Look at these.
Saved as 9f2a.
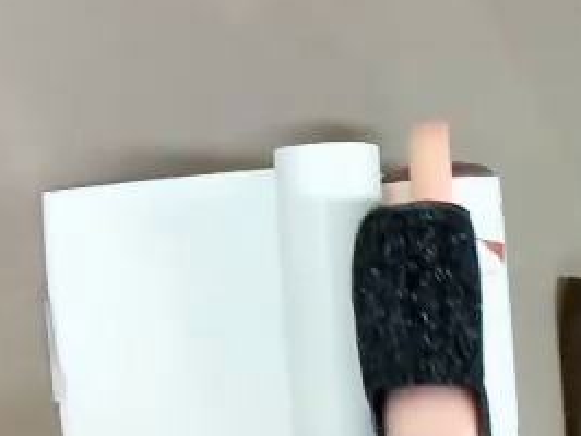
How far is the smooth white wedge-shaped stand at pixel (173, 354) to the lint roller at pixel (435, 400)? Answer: 11.6 cm.
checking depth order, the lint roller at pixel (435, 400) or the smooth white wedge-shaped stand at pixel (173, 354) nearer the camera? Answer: The lint roller.
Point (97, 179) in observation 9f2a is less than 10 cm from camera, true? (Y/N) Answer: N.
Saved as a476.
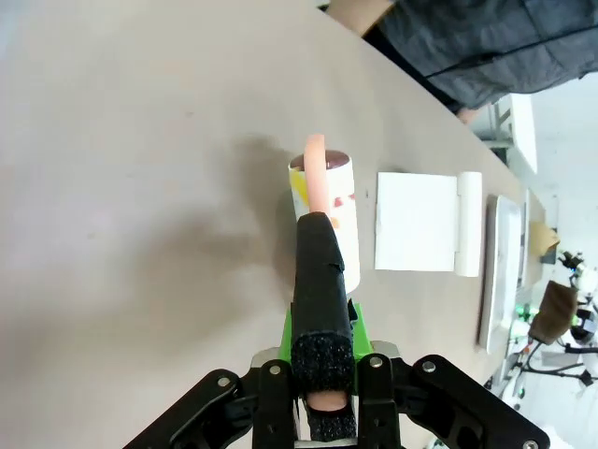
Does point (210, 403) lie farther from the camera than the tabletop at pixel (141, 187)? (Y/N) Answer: N.
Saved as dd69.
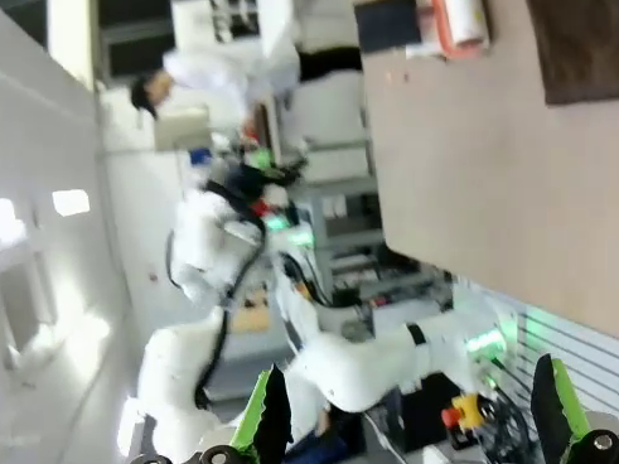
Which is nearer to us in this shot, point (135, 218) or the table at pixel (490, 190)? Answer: The table at pixel (490, 190).
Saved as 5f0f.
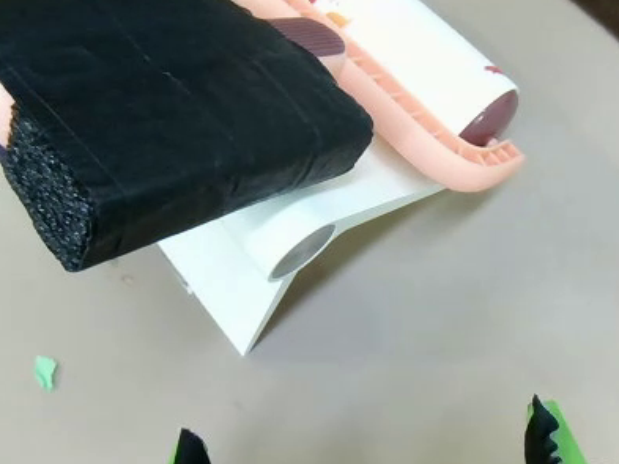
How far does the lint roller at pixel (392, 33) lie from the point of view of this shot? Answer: 18.4 cm.
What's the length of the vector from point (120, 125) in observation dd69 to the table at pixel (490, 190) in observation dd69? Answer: 488.0 cm.
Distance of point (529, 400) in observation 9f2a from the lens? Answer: 34.0 cm.
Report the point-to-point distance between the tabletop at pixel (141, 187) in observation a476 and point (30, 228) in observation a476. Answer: 7.1 cm.
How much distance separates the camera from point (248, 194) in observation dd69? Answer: 85.3 cm.
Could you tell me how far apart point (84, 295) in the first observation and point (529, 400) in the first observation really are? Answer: 20.9 cm.
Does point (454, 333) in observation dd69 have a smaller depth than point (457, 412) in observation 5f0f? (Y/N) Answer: N.
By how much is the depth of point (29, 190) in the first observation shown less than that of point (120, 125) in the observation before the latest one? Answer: 450.1 cm.
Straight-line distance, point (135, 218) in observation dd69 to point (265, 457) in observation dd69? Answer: 521.2 cm.
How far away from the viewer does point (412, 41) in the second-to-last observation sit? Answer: 55.6 cm.
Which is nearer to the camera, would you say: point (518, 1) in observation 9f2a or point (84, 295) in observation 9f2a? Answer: Point (84, 295) in observation 9f2a.
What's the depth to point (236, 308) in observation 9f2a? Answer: 21.3 cm.
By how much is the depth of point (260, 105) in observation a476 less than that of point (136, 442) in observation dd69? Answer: 374.9 cm.
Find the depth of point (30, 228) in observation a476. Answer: 13.6 cm.
